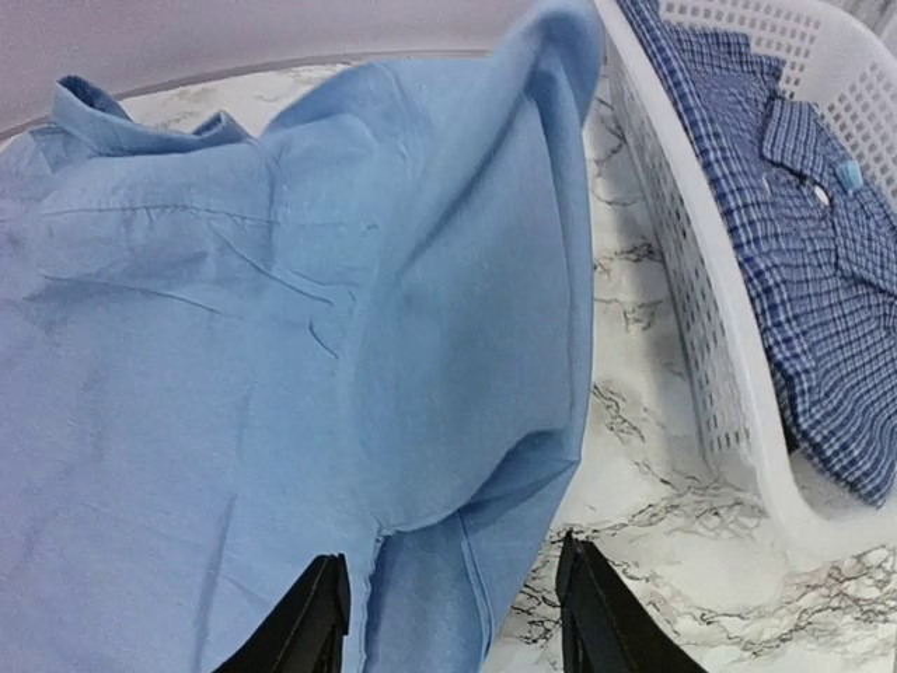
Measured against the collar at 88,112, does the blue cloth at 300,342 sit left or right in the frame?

right

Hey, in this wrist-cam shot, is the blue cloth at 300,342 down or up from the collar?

down

